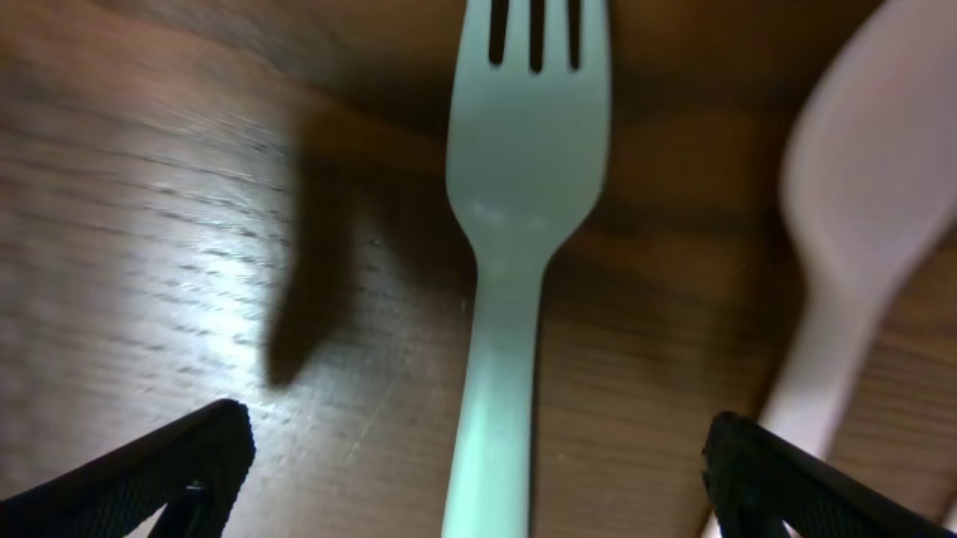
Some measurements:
left or right from the jaws to the white plastic utensil seen at (869, 193): Right.
the white plastic fork seen at (530, 124) distance along gripper axis: 1.7 centimeters.
forward TCP travel left to the white plastic utensil seen at (869, 193): 2.1 centimeters.
left-right and up-down from the gripper axis to the white plastic fork seen at (530, 124): Right: 1.0 centimeters and up: 5.8 centimeters.
